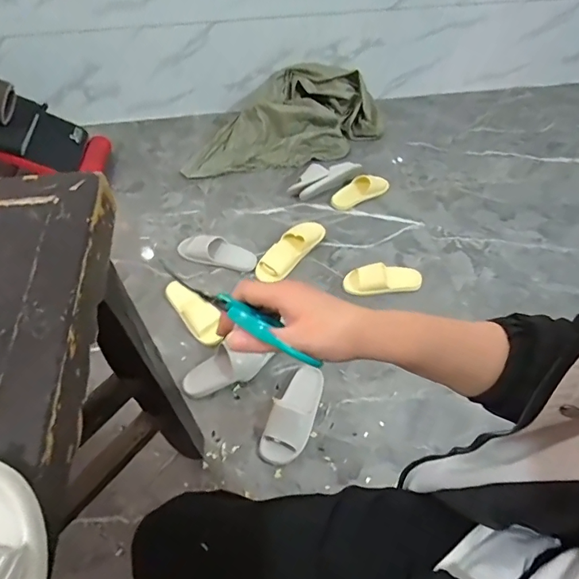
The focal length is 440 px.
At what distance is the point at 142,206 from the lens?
1.634m

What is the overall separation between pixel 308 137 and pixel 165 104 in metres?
0.721

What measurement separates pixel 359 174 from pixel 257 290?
4.537ft

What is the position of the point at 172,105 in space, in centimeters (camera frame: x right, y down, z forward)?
(-54.5, -85.2, 202.6)

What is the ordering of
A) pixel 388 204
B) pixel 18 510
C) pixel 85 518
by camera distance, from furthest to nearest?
1. pixel 388 204
2. pixel 85 518
3. pixel 18 510

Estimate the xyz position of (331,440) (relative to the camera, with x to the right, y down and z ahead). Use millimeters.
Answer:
(113, 410, 1181)

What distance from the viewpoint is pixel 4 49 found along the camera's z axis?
165.9 centimetres

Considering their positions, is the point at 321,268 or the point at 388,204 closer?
the point at 321,268

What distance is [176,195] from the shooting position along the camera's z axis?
166.5 centimetres

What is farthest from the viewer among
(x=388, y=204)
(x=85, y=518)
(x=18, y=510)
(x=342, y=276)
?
(x=388, y=204)

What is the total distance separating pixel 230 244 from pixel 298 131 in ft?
2.026

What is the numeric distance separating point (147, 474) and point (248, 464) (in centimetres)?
26.0

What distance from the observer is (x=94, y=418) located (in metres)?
0.726

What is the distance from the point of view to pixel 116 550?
1029mm

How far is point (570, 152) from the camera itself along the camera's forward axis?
6.567ft

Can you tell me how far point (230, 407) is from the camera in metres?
1.209

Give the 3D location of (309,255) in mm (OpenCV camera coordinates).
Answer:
(69, -119, 1517)

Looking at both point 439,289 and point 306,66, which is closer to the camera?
point 439,289

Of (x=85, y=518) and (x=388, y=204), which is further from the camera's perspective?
(x=388, y=204)

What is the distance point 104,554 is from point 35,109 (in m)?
1.554

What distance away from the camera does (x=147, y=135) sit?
2.032 m

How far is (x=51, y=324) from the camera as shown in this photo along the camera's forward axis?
36.3 centimetres

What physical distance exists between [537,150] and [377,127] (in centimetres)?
75.2
